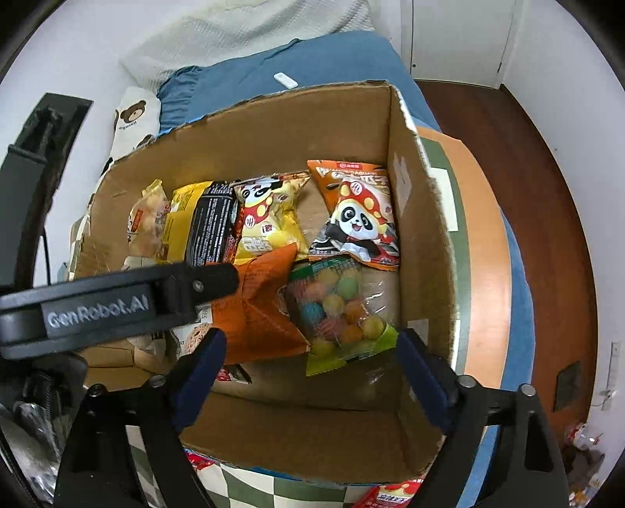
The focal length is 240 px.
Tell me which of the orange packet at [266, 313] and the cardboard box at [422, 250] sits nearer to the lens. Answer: the cardboard box
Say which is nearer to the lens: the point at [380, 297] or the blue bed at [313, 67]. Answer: the point at [380, 297]
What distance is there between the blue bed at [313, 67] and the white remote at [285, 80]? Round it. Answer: 14 cm
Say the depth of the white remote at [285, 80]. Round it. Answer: 81 cm
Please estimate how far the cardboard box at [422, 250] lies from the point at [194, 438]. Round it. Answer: 18 cm
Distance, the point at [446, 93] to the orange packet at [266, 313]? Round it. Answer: 184 cm
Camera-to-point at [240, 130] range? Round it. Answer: 19 cm
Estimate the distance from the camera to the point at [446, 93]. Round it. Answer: 116 cm
